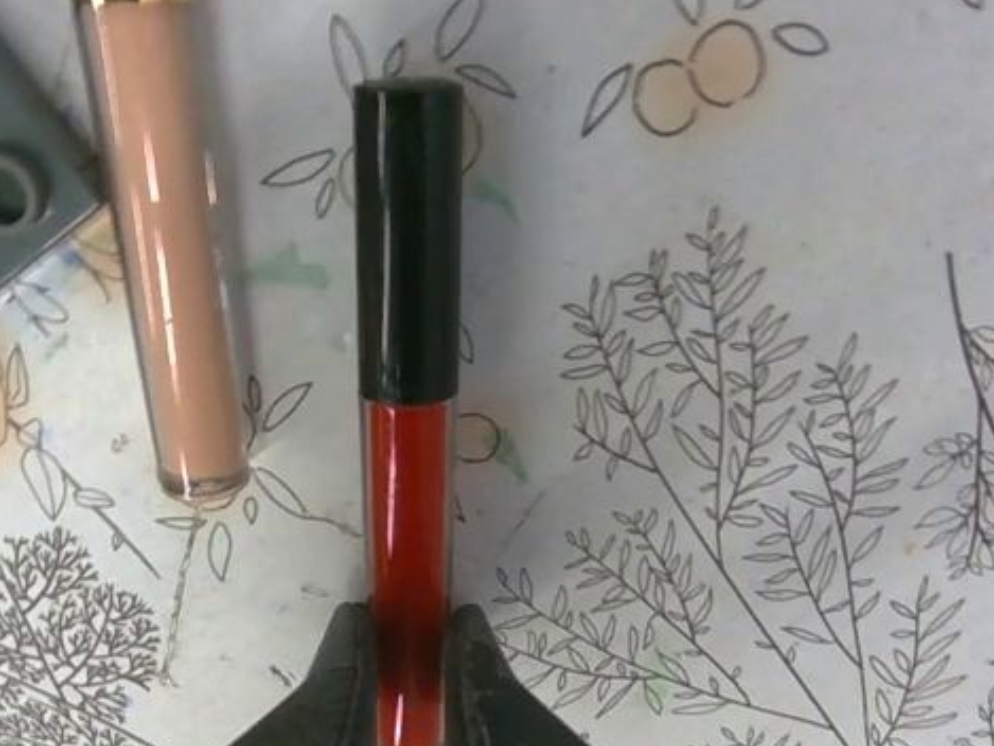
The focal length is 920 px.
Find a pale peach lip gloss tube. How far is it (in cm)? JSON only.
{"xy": [132, 75], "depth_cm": 10.5}
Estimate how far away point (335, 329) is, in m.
0.13
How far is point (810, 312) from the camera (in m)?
0.13
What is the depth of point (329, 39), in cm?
11.2
